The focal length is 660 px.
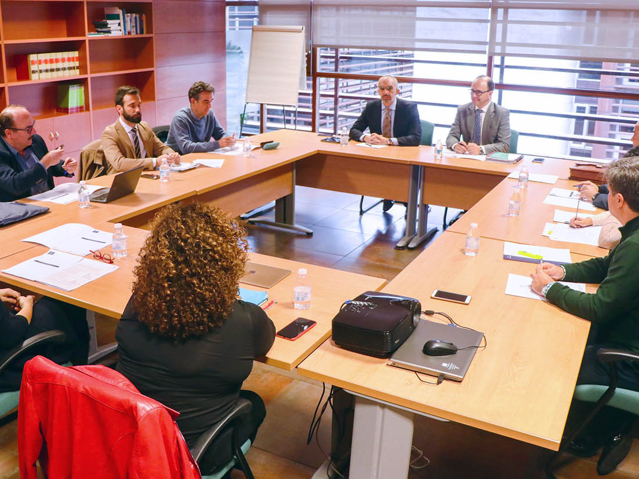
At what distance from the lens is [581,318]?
8.71ft

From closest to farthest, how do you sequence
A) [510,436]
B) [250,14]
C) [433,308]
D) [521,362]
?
1. [510,436]
2. [521,362]
3. [433,308]
4. [250,14]

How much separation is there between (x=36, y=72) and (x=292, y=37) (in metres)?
2.85

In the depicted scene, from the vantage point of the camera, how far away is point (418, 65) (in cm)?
785

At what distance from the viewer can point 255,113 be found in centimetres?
901

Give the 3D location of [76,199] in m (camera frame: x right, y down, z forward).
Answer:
(-1.52, -0.25, 4.07)

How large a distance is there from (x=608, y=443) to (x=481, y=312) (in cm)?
88

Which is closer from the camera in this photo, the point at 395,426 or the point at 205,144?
the point at 395,426

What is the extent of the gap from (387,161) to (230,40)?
412cm

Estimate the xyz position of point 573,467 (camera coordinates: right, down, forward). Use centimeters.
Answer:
(111, 100, 291)

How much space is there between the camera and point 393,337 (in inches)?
88.8

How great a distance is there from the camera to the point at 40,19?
6483 millimetres

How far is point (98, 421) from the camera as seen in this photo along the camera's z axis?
5.58 feet

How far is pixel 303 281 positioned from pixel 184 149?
3034 millimetres

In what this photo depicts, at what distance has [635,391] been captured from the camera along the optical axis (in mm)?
2584

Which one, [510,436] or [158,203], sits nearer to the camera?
[510,436]

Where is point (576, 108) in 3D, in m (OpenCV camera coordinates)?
(2.85, -1.45, 7.36)

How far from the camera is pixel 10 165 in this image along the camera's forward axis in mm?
4042

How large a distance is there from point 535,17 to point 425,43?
4.02 ft

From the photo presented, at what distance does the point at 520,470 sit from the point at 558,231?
1.44 metres

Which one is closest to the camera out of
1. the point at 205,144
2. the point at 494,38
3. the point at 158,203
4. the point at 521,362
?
the point at 521,362

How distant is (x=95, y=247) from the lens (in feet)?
10.7

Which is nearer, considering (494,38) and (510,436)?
(510,436)
